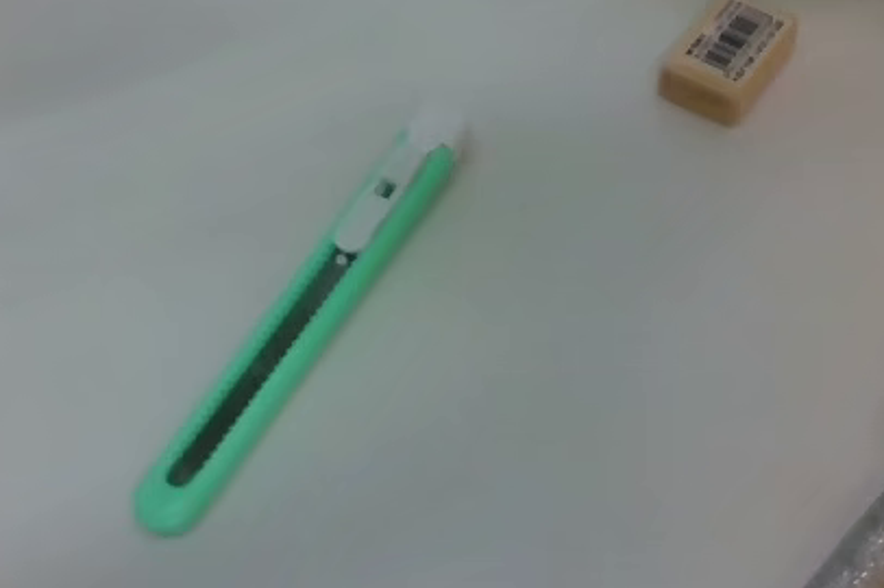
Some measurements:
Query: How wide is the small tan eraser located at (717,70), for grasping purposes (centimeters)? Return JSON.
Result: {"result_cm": 3.2}
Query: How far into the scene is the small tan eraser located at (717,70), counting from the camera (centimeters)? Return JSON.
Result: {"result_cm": 32.9}
